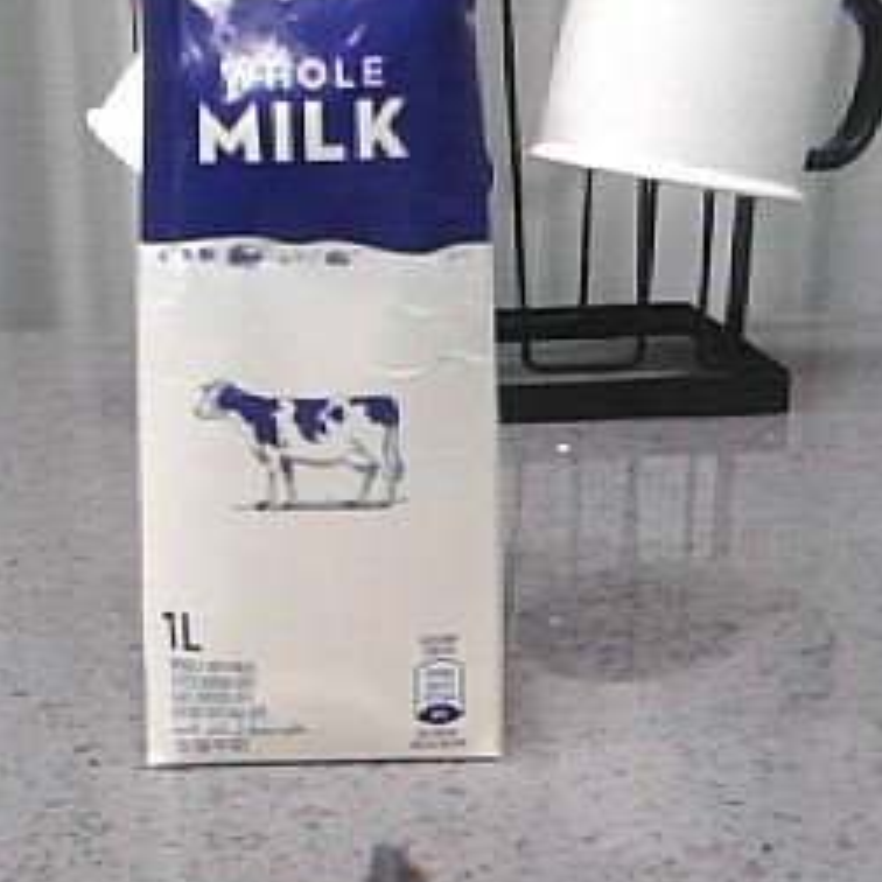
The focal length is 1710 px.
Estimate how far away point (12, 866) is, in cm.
32.3
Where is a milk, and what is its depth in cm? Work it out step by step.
Position in the image: (316, 309)
Endpoints: (137, 313), (491, 305)
Span in pixels = sqrt((491 - 137)^2 + (313 - 305)^2) = 354 px
Real span ≈ 6.5 cm
Depth = focal length * real span / span in pixels = 1710 * 6.5 / 354 = 31.4 cm
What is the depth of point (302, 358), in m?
0.319
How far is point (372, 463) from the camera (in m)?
0.329
